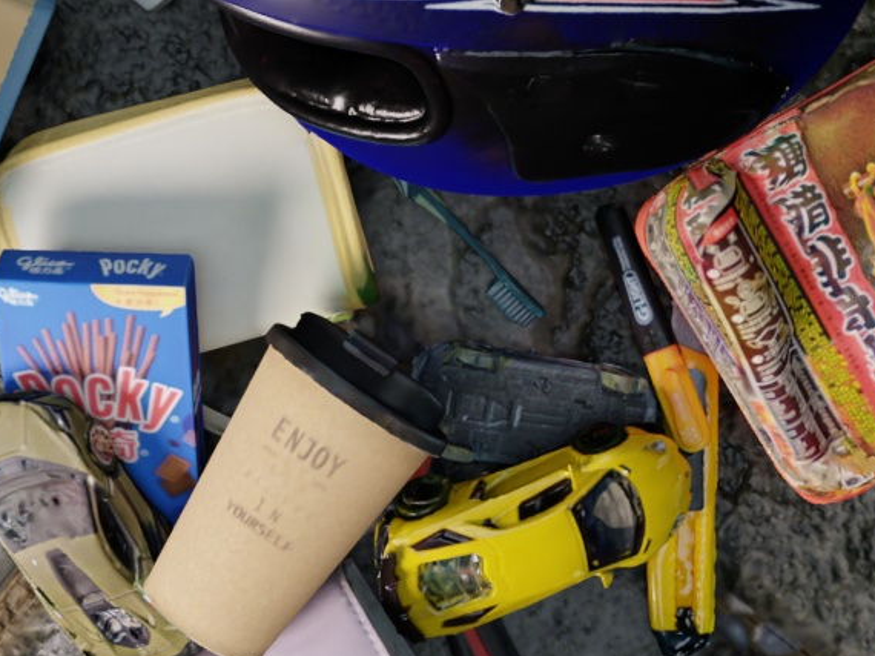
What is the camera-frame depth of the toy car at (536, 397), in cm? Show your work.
Opposite edges: (412, 377), (658, 414)
Physical size across the line of sight ≈ 11.8 cm
Apparent size = √((658 - 412)² + (414 - 377)²) = 249 px
Focal length ≈ 1410 px
Depth = focal length · physical size / apparent size = 1410 · 11.8 / 249 = 66.8 cm
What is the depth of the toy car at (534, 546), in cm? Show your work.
Opposite edges: (378, 584), (690, 476)
Physical size across the line of sight ≈ 15.0 cm
Apparent size = √((690 - 378)² + (584 - 476)²) = 330 px
Depth = focal length · physical size / apparent size = 1410 · 15.0 / 330 = 64.1 cm
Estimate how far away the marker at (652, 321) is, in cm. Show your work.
Opposite edges: (620, 208), (706, 448)
Physical size across the line of sight ≈ 12.1 cm
Apparent size = √((706 - 620)² + (448 - 208)²) = 255 px
Depth = focal length · physical size / apparent size = 1410 · 12.1 / 255 = 66.9 cm
